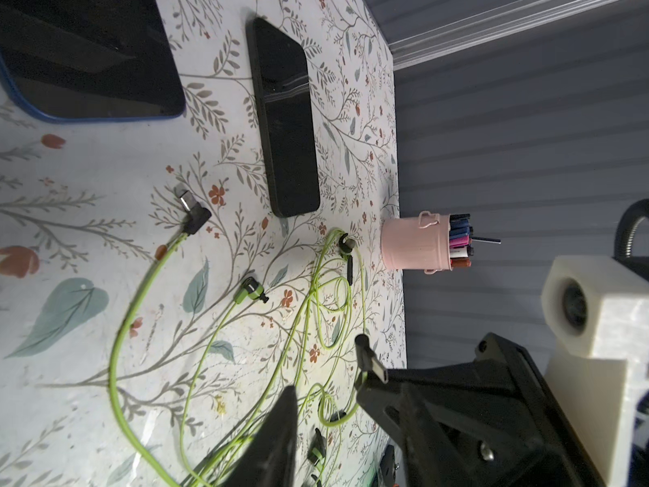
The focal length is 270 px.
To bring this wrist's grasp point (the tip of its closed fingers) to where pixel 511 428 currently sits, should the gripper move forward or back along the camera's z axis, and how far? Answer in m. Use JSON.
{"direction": "forward", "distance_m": 0.021}

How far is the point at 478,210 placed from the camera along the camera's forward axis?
0.574 meters

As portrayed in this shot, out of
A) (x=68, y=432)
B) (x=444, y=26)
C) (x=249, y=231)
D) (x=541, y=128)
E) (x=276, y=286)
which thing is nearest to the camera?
(x=68, y=432)

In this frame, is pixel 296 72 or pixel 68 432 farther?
pixel 296 72

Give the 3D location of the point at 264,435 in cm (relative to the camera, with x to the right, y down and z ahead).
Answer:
(-1.5, 4.7, 7.3)

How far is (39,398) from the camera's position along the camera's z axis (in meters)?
0.118

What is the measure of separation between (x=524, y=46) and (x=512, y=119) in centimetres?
13.1

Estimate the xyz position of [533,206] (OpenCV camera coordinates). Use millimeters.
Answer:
(427, -70, 522)

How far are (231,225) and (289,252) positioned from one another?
0.069 metres

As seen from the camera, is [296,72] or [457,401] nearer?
[457,401]

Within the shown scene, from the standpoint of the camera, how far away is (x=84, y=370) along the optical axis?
13.0cm

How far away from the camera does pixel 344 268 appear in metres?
0.356

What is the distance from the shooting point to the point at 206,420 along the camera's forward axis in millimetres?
180

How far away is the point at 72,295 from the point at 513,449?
20.2 centimetres

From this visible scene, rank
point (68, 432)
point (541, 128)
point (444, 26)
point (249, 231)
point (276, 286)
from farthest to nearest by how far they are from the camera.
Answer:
1. point (444, 26)
2. point (541, 128)
3. point (276, 286)
4. point (249, 231)
5. point (68, 432)

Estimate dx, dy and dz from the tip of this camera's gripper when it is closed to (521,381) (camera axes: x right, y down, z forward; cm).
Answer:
(9.9, 2.0, 4.5)

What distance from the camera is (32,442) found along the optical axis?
0.379 ft

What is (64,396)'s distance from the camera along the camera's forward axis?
124 mm

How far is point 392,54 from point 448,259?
1.536 feet

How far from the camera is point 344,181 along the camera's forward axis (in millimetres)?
363

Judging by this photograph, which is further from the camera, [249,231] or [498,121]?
[498,121]

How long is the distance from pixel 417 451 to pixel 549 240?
619 millimetres

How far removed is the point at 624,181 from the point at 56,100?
2.398 feet

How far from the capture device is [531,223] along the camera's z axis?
526 mm

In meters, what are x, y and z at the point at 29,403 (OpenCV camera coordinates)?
(-0.114, 0.058, 0.115)

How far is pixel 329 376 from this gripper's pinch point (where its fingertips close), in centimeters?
23.9

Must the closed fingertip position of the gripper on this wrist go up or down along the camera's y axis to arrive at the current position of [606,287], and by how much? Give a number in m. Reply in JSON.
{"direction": "up", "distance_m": 0.036}
